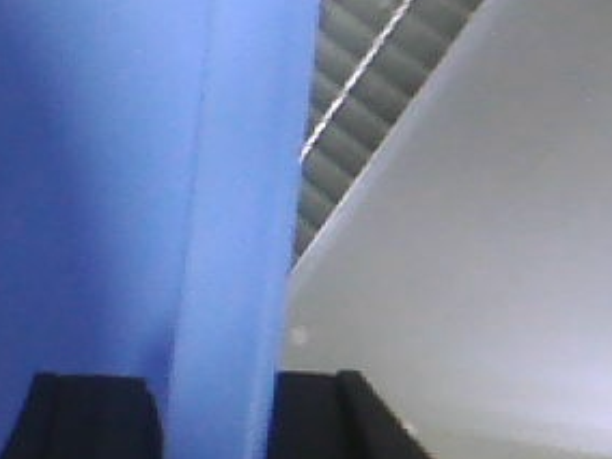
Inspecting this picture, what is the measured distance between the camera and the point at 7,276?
175 mm

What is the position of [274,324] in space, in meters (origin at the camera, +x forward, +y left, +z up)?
(0.102, 0.003, -0.009)

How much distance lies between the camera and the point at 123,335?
0.545 feet

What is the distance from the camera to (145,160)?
17.0 centimetres

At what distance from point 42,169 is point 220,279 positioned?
8.0 cm

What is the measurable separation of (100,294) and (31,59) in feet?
0.142

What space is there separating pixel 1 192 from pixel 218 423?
0.095 metres

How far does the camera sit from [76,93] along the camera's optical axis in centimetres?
17.4

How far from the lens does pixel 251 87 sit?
0.110 m

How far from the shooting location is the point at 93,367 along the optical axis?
0.165 m

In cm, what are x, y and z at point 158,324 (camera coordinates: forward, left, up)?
(16.3, 2.3, -1.5)

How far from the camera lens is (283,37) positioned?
0.363 feet

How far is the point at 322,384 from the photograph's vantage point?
106 mm

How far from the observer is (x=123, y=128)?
0.171m

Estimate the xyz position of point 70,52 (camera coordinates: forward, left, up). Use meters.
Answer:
(0.175, 0.039, 0.030)

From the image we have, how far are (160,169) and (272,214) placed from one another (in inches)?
2.55

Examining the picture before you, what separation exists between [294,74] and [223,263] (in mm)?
21
